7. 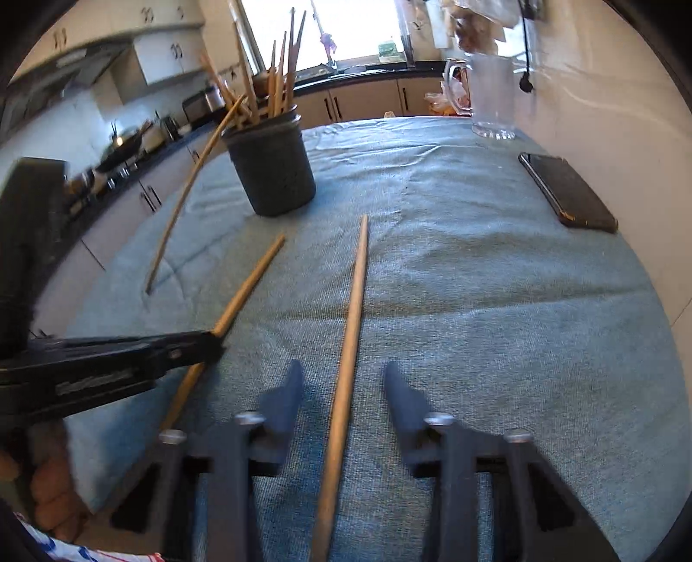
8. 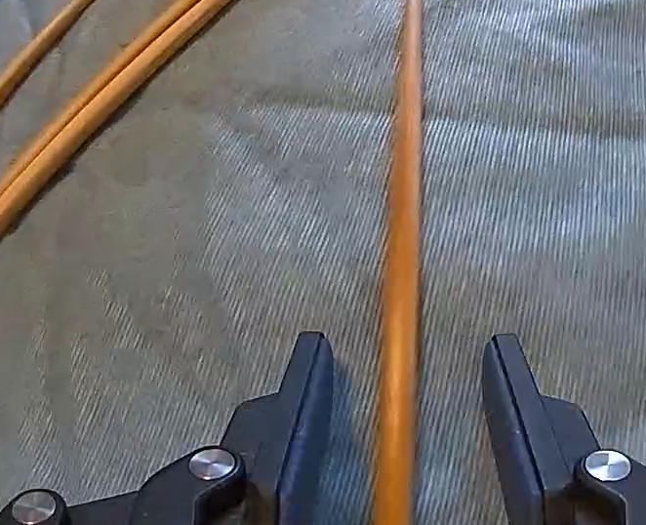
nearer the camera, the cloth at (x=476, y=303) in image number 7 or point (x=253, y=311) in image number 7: The cloth at (x=476, y=303) in image number 7.
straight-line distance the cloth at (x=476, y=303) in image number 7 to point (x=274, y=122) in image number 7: 214 mm.
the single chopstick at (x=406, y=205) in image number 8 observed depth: 145 mm.
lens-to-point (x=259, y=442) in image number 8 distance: 92 mm.
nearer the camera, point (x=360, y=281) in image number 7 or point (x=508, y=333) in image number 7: Point (x=508, y=333) in image number 7.
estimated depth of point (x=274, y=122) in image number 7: 189 mm.
